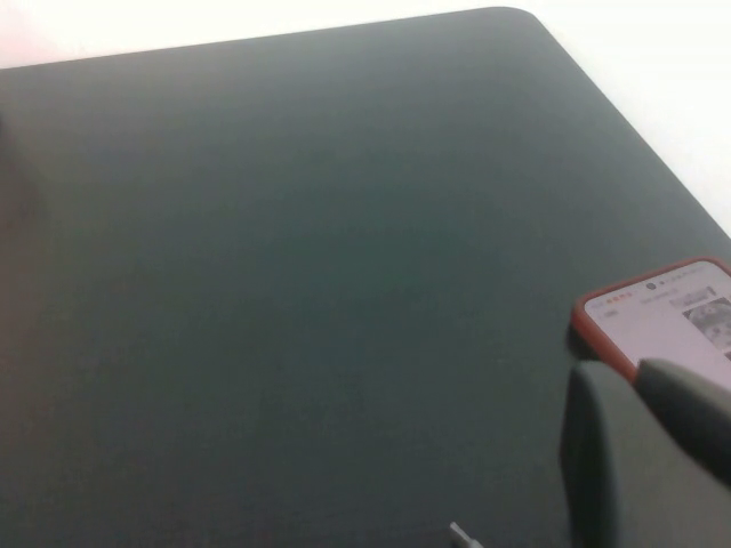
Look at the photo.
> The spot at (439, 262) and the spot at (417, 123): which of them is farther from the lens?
the spot at (417, 123)
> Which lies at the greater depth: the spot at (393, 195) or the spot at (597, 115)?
the spot at (597, 115)
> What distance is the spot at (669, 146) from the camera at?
about 537 mm
